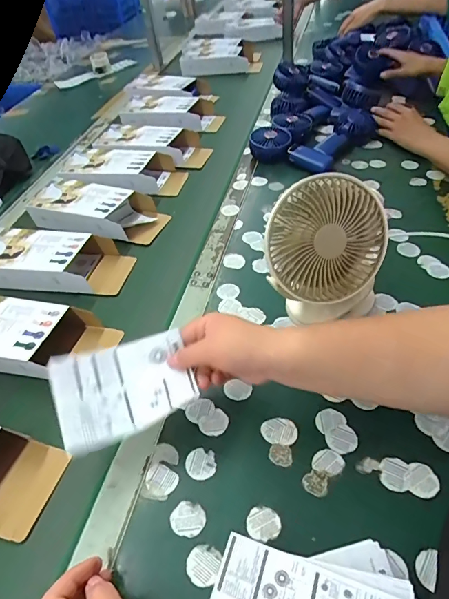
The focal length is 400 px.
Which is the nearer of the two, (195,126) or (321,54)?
(195,126)

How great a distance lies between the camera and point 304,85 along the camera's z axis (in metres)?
0.882

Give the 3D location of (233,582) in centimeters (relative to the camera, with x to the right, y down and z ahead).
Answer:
(0.7, 22.4, 31.6)

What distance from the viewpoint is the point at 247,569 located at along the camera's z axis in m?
0.322

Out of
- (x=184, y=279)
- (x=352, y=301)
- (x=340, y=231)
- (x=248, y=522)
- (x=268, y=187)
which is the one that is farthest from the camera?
(x=268, y=187)

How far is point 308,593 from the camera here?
0.309 m

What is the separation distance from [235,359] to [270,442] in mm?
112

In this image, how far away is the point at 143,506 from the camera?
40.0 cm

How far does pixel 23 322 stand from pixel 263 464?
1.139 feet

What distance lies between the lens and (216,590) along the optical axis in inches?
12.36

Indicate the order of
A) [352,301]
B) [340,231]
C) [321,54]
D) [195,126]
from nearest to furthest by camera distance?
[340,231] → [352,301] → [195,126] → [321,54]

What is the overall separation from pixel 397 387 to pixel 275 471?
0.494ft

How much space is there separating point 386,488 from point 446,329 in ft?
0.560

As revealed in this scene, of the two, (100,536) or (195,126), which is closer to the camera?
(100,536)

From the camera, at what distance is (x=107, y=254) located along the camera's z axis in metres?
0.670

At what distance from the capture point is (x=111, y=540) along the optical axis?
384 millimetres

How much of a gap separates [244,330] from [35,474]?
10.94 inches

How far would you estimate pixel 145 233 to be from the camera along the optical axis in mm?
696

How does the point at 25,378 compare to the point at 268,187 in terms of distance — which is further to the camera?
the point at 268,187

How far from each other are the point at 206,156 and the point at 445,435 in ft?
2.222

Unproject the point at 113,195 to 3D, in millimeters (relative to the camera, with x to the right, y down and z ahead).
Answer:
(-192, -180, 691)

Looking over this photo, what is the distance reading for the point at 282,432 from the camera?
0.442 meters

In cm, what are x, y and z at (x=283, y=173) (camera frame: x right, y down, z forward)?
(11.4, -24.5, 77.2)
